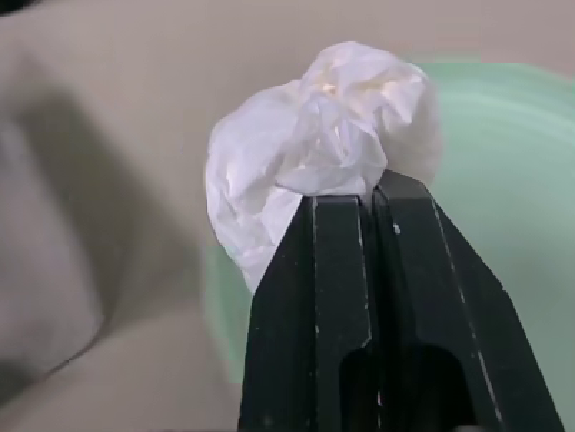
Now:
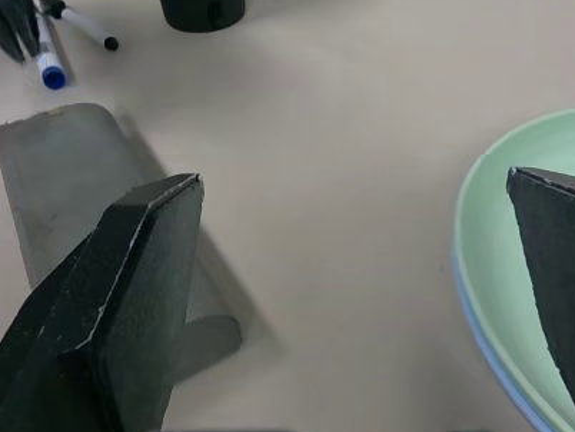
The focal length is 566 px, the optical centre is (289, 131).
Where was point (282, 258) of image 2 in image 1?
[82, 271]
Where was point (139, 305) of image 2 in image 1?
on the gripper
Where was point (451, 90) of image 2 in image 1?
[256, 51]
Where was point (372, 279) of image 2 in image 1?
[168, 278]
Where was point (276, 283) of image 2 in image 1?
[76, 300]
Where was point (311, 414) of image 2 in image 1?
[105, 429]
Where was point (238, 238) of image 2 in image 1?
[38, 256]
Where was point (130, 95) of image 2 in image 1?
out of view
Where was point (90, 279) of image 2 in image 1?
on the gripper
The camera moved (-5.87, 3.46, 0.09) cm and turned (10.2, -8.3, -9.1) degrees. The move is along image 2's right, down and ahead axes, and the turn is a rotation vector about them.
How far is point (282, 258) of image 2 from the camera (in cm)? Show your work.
Match in image 1: (82, 271)
Lens distortion: small
Without the rotation = (82, 271) rotated by (-10.2, 8.3, 9.1) degrees = (135, 345)
Disparity in x = 135 - 282 = -147 px
Pixels from centre = 135 - 289 = -154 px
Depth = (focal length * move right - pixels from centre * move ahead) / disparity = (566 * (-5.87) - (-154) * 0.09) / (-147) = (-3322.42 - (-13.86)) / (-147) = -3308.56 / (-147) = 22.5 cm
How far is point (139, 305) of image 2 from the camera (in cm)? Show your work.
Match in image 1: it moves with the camera, so can't triangulate
Depth by eye ~ 7.1 cm
